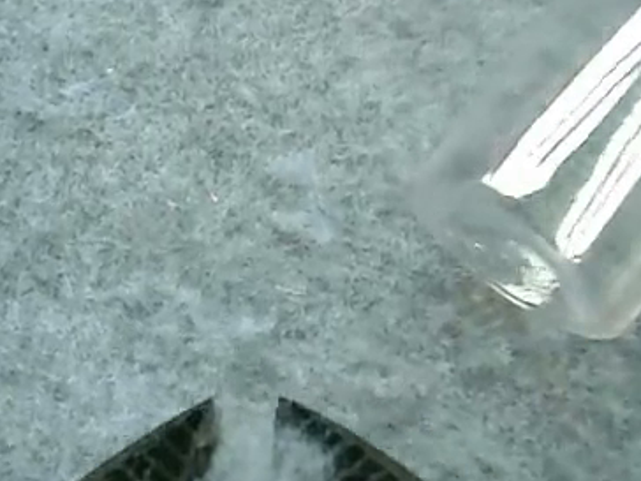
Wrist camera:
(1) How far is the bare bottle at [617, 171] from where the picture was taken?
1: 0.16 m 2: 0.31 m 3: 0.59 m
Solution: 1
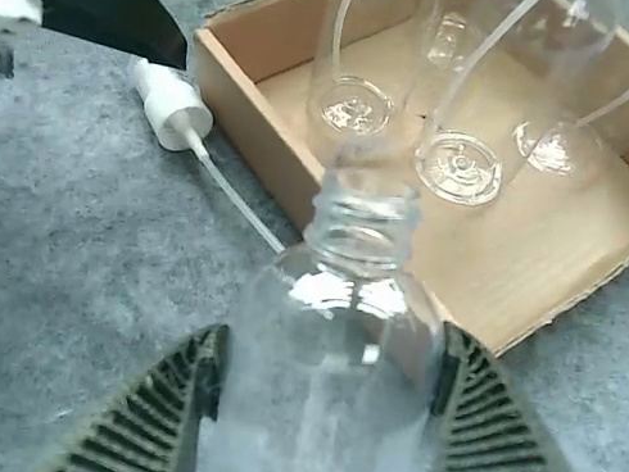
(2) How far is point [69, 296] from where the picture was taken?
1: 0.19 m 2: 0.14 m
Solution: 1
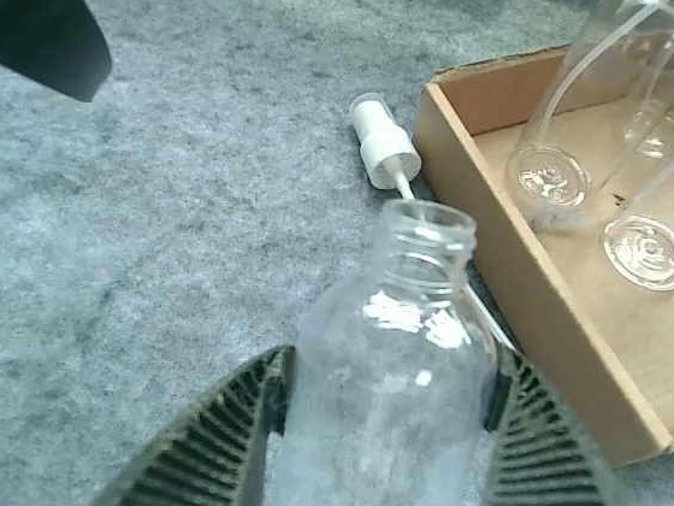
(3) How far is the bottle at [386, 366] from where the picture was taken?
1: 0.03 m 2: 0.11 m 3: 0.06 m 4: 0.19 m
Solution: 2
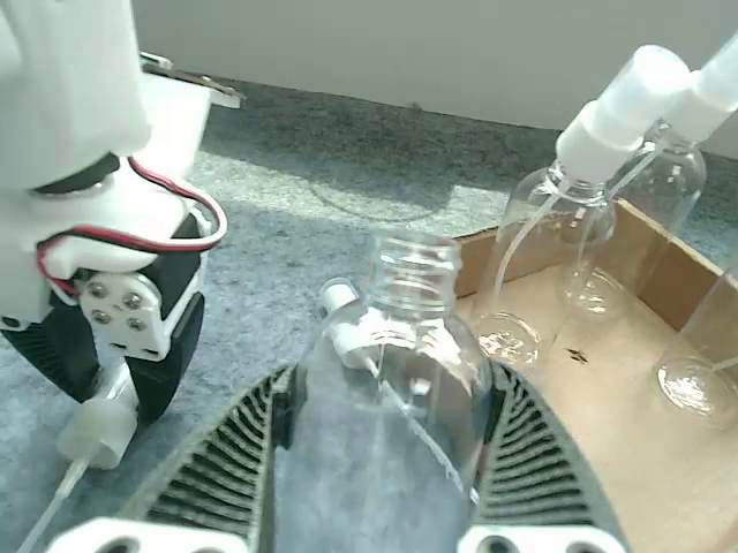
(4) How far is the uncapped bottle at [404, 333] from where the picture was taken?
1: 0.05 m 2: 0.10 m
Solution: 2
